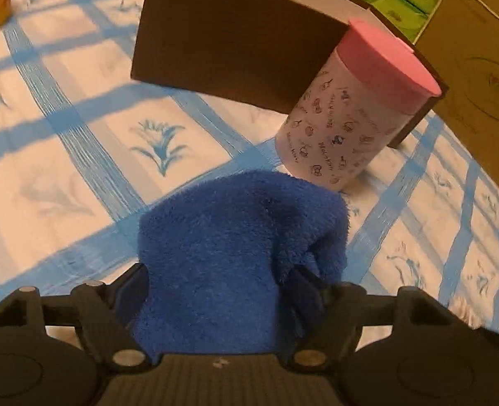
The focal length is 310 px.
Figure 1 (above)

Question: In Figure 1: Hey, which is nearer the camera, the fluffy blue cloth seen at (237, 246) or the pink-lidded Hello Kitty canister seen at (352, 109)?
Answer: the fluffy blue cloth

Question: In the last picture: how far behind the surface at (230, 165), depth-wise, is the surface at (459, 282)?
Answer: 4.0 centimeters

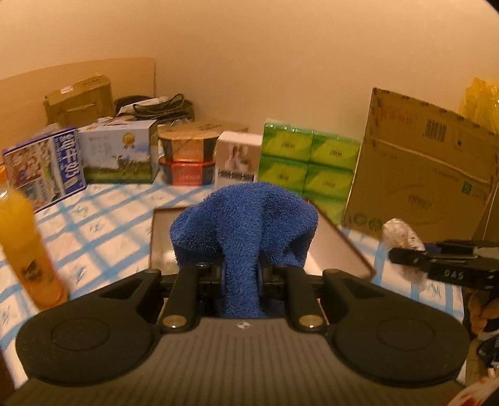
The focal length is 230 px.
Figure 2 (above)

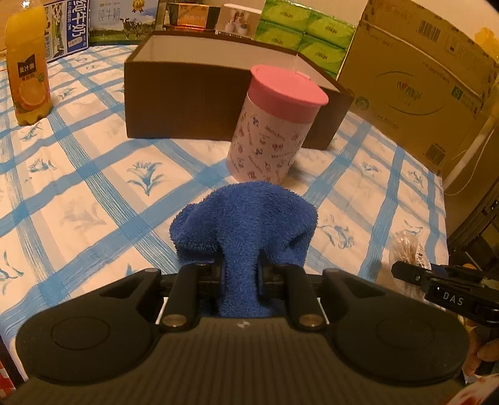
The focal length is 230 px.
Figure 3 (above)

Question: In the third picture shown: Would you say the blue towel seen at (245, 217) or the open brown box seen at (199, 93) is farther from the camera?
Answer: the open brown box

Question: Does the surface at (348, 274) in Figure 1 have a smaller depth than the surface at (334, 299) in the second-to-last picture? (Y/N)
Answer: N

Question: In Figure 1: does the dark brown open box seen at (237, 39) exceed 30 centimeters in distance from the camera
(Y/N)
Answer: N

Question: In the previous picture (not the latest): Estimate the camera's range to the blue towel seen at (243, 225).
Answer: 13.2 centimeters

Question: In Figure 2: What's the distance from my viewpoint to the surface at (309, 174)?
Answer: 60.3 centimeters

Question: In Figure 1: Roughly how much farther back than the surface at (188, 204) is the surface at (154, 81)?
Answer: 12.7 centimeters

